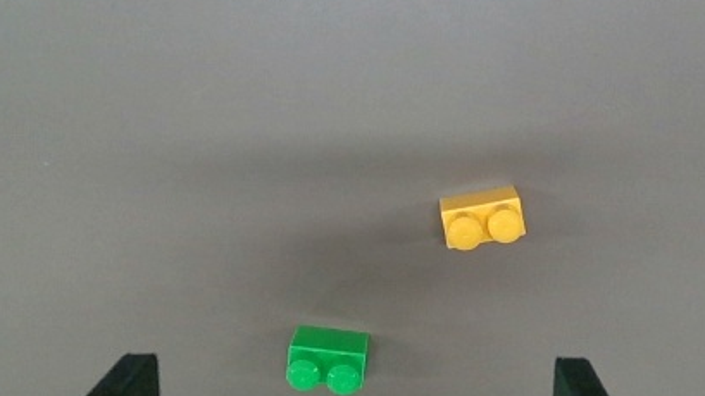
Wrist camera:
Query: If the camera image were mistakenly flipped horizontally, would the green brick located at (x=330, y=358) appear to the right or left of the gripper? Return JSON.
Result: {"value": "right"}
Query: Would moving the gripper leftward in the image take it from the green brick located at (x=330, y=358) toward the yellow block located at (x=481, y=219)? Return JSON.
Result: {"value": "no"}
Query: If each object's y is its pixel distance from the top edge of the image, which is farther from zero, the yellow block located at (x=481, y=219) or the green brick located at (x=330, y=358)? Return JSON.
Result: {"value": "the green brick"}
